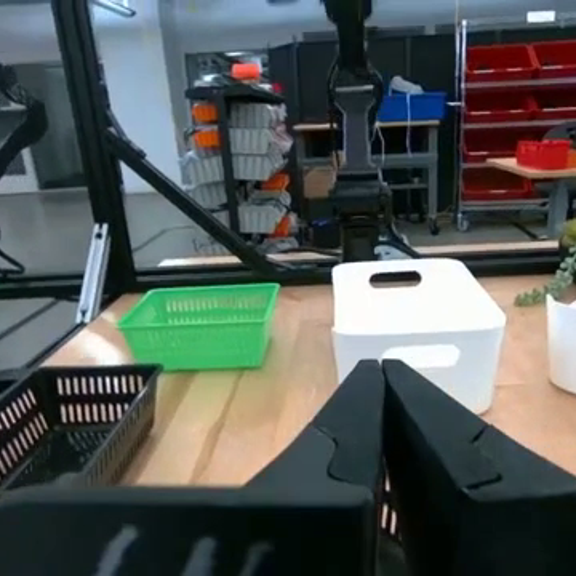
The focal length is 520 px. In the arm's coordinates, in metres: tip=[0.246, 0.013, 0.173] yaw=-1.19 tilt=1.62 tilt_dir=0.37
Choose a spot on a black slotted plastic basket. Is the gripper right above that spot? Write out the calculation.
Black slotted plastic basket: pixel (61, 429)
Spot straight below the gripper: below the image
Gap right in the image ~ -0.237 m
Gap up in the image ~ 0.265 m
Image right, in the arm's axes = (cos(yaw), sin(yaw)) = (cos(-1.19), sin(-1.19)) = (0.372, -0.928)
Image up, in the arm's axes = (-sin(yaw), cos(yaw)) = (0.928, 0.372)
Move = gap right * image right + gap up * image up = -0.237 * (0.372, -0.928) + 0.265 * (0.928, 0.372) = (0.158, 0.319) m
Goal = tip + move = (0.246, 0.013) + (0.158, 0.319) = (0.404, 0.332) m
Length of the move = sqrt(0.158**2 + 0.319**2) = 0.356 m
Lined up (within 0.02 m)? 0.356 >= 0.02, so no
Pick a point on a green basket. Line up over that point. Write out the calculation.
Green basket: pixel (192, 328)
Spot straight below the gripper: below the image
Gap right in the image ~ -0.146 m
Gap up in the image ~ 0.357 m
Image right, in the arm's axes = (cos(yaw), sin(yaw)) = (cos(-1.19), sin(-1.19)) = (0.372, -0.928)
Image up, in the arm's axes = (-sin(yaw), cos(yaw)) = (0.928, 0.372)
Move = gap right * image right + gap up * image up = -0.146 * (0.372, -0.928) + 0.357 * (0.928, 0.372) = (0.277, 0.268) m
Goal = tip + move = (0.246, 0.013) + (0.277, 0.268) = (0.523, 0.281) m
Length of the move = sqrt(0.277**2 + 0.268**2) = 0.385 m
Lined up before moving (within 0.02 m)? 0.385 >= 0.02, so no
